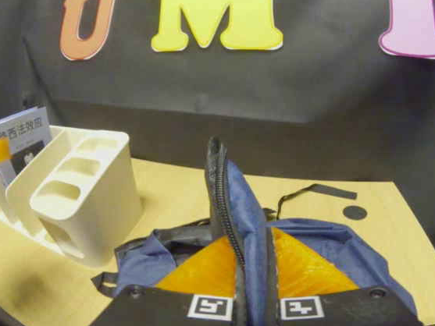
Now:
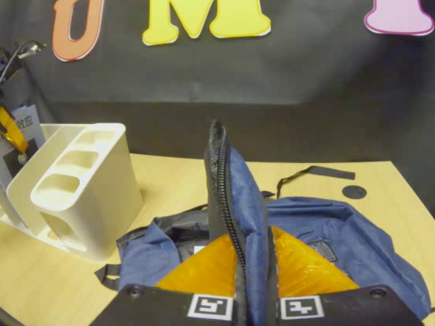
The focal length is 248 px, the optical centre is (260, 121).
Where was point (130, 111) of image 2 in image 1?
[134, 116]
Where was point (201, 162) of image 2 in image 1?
[201, 173]
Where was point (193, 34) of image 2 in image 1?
[203, 43]
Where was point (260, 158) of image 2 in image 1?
[262, 173]
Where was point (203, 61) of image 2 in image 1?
[211, 71]
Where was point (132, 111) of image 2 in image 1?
[137, 117]
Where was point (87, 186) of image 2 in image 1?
[87, 196]
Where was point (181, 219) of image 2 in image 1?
[181, 233]
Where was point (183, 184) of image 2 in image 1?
[184, 195]
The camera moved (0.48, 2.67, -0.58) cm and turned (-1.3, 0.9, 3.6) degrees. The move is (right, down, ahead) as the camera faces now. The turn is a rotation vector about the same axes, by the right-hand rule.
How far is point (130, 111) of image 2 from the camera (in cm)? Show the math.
Match in image 1: (134, 116)
Lens distortion: too large to triangulate
Estimated depth ≈ 65.0 cm
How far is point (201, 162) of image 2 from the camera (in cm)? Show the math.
Match in image 1: (201, 173)
Lens distortion: too large to triangulate
Estimated depth ≈ 65.4 cm
